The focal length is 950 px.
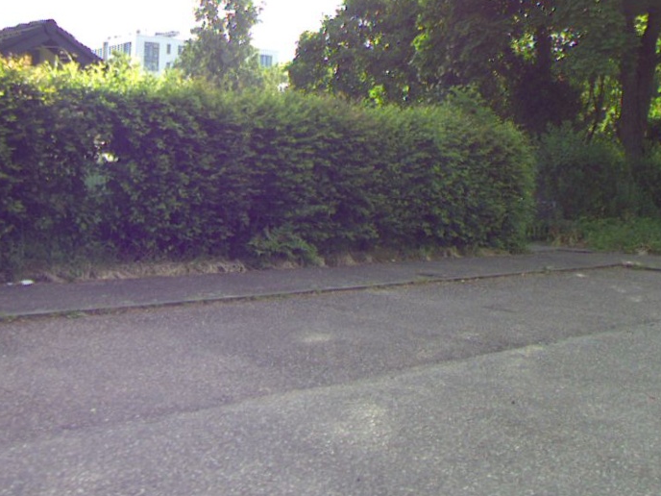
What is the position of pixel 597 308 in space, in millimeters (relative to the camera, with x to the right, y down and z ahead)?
(2831, 615, 11377)

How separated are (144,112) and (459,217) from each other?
647 cm

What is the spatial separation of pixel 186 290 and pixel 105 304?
1295mm

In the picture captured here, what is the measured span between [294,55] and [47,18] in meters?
16.7

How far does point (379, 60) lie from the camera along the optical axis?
27777 mm

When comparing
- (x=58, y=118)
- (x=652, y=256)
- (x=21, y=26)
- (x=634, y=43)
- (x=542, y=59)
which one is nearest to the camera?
(x=58, y=118)

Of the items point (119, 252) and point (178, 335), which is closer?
point (178, 335)

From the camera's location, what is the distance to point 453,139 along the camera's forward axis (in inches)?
623

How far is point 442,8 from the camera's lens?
22.1 m

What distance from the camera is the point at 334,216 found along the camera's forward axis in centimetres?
1387

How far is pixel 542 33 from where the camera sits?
2447cm

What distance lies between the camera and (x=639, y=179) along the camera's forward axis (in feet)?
76.6

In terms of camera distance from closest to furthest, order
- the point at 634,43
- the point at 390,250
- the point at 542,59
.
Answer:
the point at 390,250 → the point at 634,43 → the point at 542,59

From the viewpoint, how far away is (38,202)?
9.65 metres

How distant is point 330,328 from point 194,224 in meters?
3.41

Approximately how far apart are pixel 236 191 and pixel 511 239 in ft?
22.6

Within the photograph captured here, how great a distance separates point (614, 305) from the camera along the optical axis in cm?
1183

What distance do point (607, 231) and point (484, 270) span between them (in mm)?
7218

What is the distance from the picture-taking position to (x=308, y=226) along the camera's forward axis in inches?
517

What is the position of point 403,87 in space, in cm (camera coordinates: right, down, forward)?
(203, -451, 2866)

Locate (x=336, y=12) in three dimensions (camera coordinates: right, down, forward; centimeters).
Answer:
(15, -693, 2959)

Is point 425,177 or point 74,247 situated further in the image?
point 425,177

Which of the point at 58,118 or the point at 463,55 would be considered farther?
the point at 463,55
